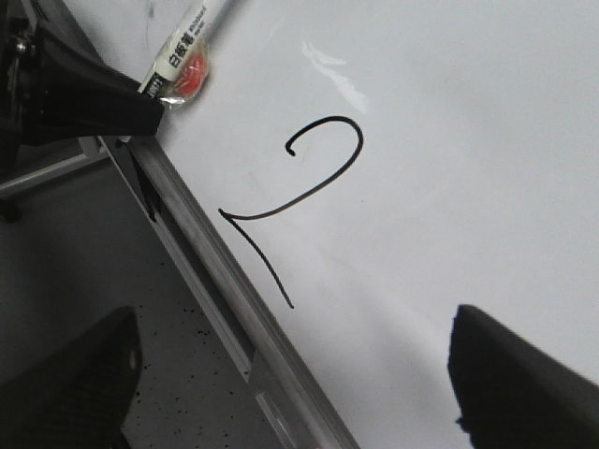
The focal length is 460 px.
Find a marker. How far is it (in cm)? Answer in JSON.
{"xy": [194, 27], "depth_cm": 27.4}
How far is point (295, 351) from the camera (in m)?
0.253
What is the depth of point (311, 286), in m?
0.248
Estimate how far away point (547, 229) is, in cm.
19.2
